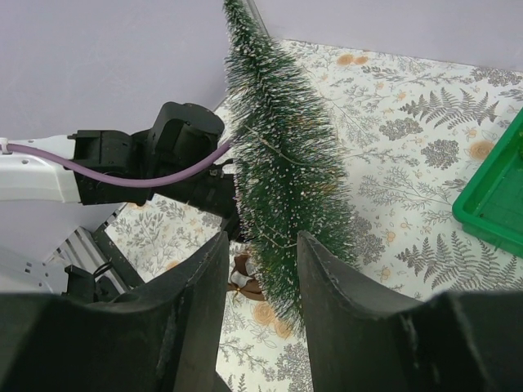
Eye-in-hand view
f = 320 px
* **the green plastic tray seen at (487, 207) L-R distance from jaws:** Right: 320 mm.
* **the brown bow seen at (251, 290) L-R distance from jaws:** Left: 19 mm.
* **the tree seen at (291, 188) L-R distance from jaws:** Right: 25 mm.
* **the tree seen at (291, 188) offset from the gripper tips along pointing direction:** 101 mm.
* **forward gap from the gripper tips along the approach axis to the brown bow seen at (251, 290):** 135 mm.
